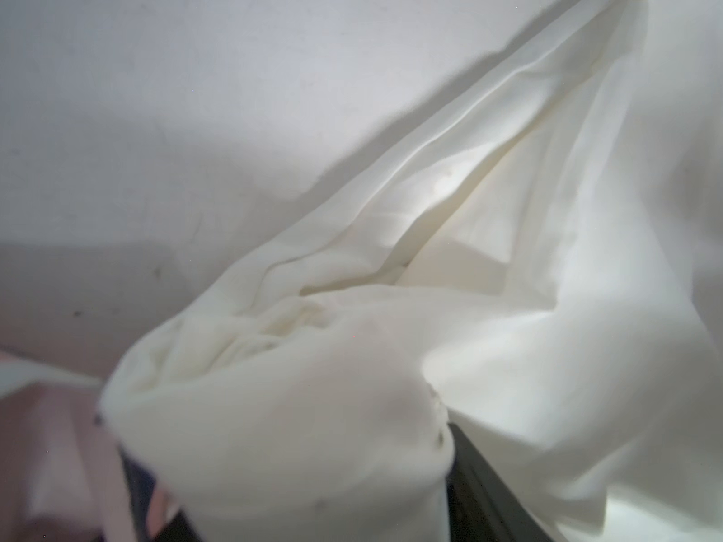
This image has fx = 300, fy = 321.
Q1. I need the actual distance from point column 169, row 114 to point column 509, row 73, not the on-screen one. I need it in cm.
A1. 10

Q2. Report the point-to-point distance between point column 284, row 171 and point column 448, row 100. I need it in cm.
A2. 6

Q3. Quick one: depth of point column 169, row 114? I need it in cm.
A3. 8

Q4. From the camera, how far is point column 448, row 100? I need it in cm.
A4. 10

Q5. Distance of point column 509, row 73 from the lens? I need it in cm.
A5. 10

Q6. I want to know how far point column 284, row 171 is from the camera. I need it in cm.
A6. 9

Q7. Depth comparison between point column 76, row 167 and point column 398, row 123: which is farther?
A7. point column 398, row 123

